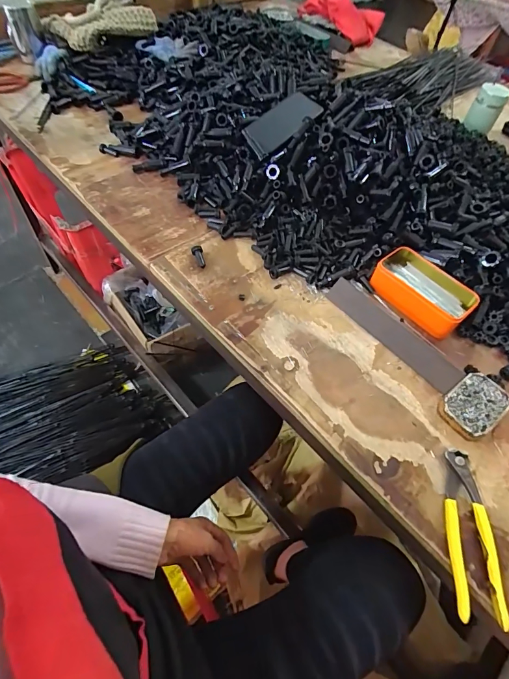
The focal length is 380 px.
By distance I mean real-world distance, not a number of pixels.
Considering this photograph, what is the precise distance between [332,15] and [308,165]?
874 mm

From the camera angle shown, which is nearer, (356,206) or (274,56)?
(356,206)

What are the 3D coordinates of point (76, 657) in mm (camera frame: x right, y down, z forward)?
(-110, 195, 236)

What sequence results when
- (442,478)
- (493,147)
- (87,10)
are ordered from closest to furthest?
(442,478) → (493,147) → (87,10)

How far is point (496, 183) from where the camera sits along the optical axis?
2.400 ft

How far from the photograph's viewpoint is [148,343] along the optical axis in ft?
3.654

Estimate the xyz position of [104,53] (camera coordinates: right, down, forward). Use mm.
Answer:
(-365, -698, 887)

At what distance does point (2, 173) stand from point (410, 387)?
1232 mm

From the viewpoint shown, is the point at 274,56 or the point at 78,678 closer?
the point at 78,678

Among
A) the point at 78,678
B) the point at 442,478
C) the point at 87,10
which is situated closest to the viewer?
the point at 78,678

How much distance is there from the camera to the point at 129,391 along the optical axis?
1227mm

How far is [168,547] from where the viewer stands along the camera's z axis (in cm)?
47.8

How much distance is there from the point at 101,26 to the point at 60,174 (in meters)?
0.455

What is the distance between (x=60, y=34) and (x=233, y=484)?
4.103 ft

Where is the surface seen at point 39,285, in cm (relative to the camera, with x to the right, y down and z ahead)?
(-81.1, -20.3, 139.4)

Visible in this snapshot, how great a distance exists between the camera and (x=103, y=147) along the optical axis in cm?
73.8

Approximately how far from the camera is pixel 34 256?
1427 mm

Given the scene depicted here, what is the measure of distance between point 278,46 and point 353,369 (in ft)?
2.931

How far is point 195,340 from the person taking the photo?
1.193 m

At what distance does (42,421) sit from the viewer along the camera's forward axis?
108.4 cm

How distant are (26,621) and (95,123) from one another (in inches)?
34.91

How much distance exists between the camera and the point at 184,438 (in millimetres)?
532
